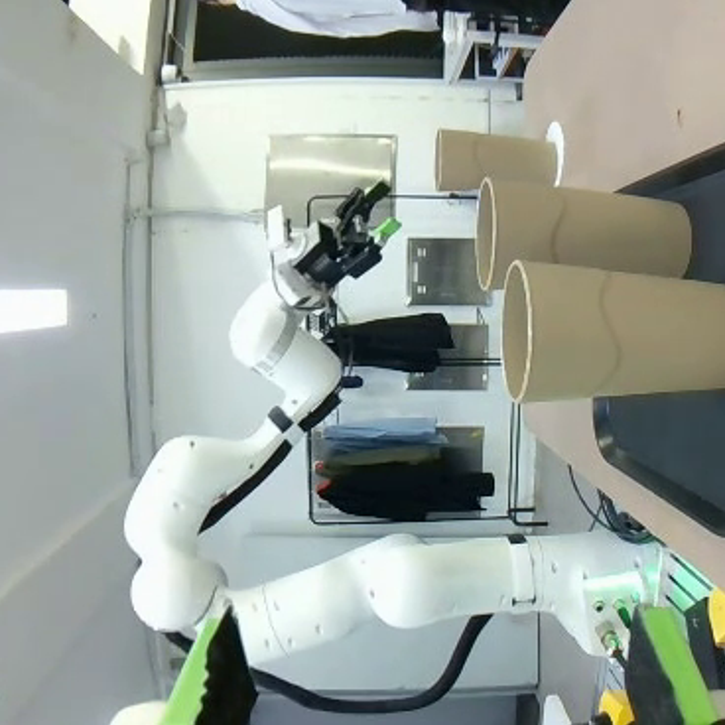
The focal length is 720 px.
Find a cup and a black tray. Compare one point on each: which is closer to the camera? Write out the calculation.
Cup: pixel (586, 331), depth ≈ 38.8 cm
Black tray: pixel (700, 450), depth ≈ 50.7 cm
Depths: 38.8 < 50.7
Closer: cup
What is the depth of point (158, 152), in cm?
407.0
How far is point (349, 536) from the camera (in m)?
4.31
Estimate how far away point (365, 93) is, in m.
4.10
